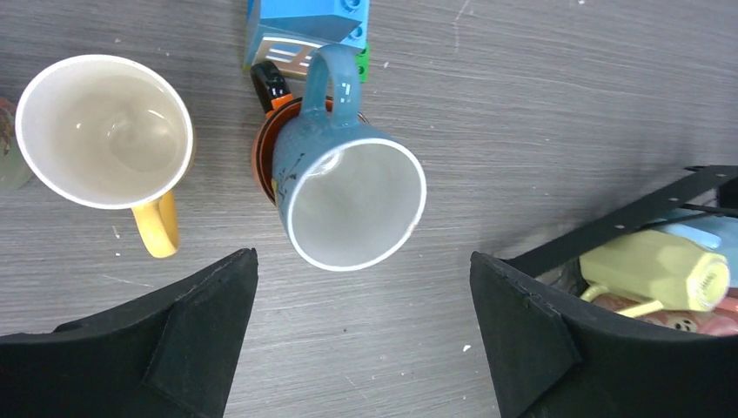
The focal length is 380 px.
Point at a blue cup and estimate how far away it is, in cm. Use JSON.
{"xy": [357, 202], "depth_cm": 23.2}
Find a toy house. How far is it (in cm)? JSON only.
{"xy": [293, 26], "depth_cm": 20.4}
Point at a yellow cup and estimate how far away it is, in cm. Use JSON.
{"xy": [106, 131], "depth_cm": 27.0}
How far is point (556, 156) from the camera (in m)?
0.44
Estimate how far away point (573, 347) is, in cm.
7.3
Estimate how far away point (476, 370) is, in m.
0.44
